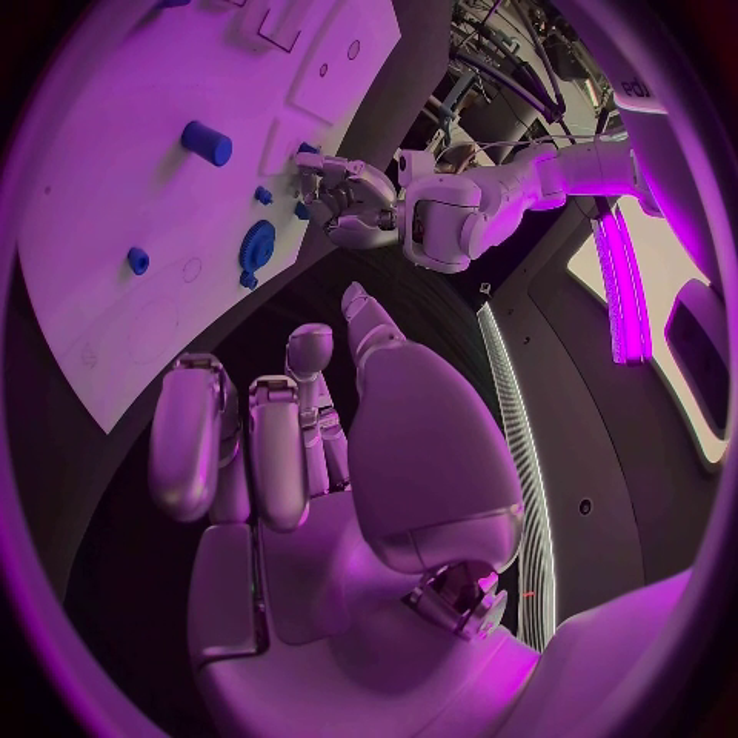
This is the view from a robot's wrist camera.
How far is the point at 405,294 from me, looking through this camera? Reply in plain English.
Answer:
The point at 405,294 has a depth from the camera of 1.6 m.
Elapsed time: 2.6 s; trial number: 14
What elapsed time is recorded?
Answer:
2.6 s
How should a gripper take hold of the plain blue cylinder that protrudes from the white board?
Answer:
It should close its fingers evenly around the cylinder's curved side, using a gentle but secure grip.
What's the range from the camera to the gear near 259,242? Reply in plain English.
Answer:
The gear near 259,242 appears at a camera distance of 0.2 m.
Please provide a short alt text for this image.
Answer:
Wrist-camera view of robotic hands beside a white board with blue parts, lit in purple.
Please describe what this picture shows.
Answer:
Under purple light, a robotic hand fills the foreground while another robotic arm and hand reach toward a white board fitted with blue parts.
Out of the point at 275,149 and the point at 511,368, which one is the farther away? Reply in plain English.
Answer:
Depth comparison of the point at 275,149 and the point at 511,368: the farther is the point at 511,368.
